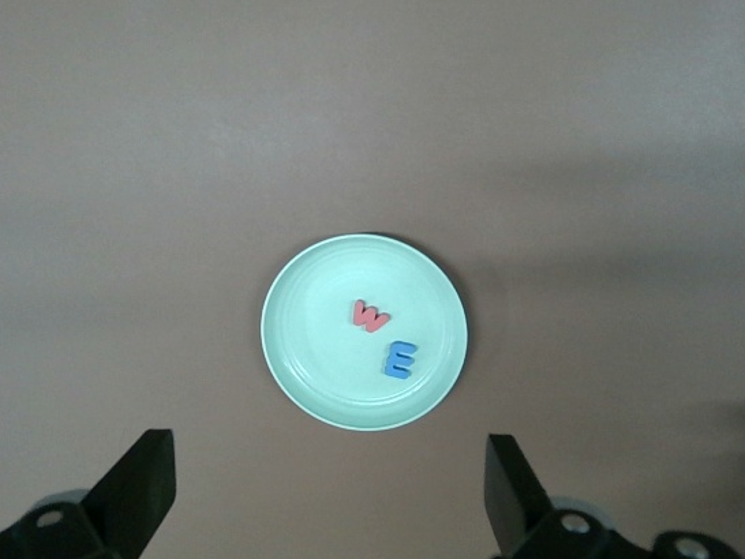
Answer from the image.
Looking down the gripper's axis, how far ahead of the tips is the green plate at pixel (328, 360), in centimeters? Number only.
37.3

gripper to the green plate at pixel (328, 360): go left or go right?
left

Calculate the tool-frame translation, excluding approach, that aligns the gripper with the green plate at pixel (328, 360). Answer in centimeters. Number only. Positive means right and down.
[-2.7, 7.3]

